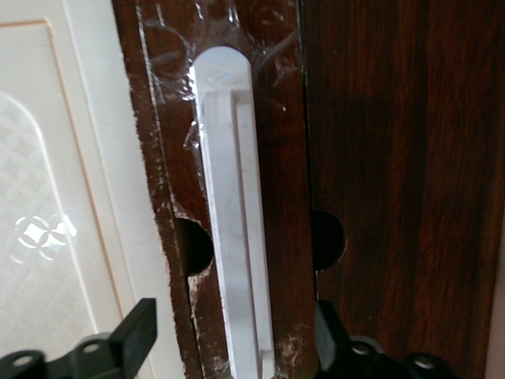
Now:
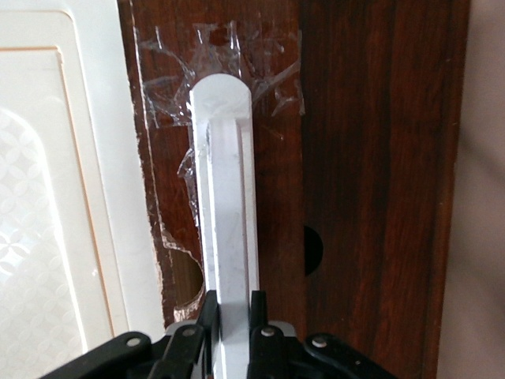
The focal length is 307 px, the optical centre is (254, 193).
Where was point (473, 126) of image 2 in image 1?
out of view
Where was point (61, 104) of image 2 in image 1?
[55, 84]
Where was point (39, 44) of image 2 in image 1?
[28, 18]
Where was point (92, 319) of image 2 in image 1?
[103, 309]
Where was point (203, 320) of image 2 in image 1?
on the gripper
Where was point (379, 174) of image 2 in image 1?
[413, 149]
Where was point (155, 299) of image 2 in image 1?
[165, 291]
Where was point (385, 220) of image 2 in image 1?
[420, 204]
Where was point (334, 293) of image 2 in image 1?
[360, 288]
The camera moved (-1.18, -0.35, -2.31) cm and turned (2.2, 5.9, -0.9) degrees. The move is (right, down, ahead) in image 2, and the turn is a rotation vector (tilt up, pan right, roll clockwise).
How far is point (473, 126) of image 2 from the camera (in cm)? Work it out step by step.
In image 1: out of view, so can't triangulate
Depth by eye ~ 19.5 cm
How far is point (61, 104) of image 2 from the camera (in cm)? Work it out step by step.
In image 1: (55, 84)
Lens distortion: small
Without the rotation = (55, 84) rotated by (-2.2, -5.9, 0.9) degrees = (12, 86)
Disparity in x = 12 - 61 = -49 px
Pixels from centre = 12 - 254 = -242 px
Depth = (focal length * move right - pixels from centre * move ahead) / disparity = (307 * (-1.18) - (-242) * (-2.31)) / (-49) = (-362.26 - 559.02) / (-49) = -921.28 / (-49) = 18.8 cm
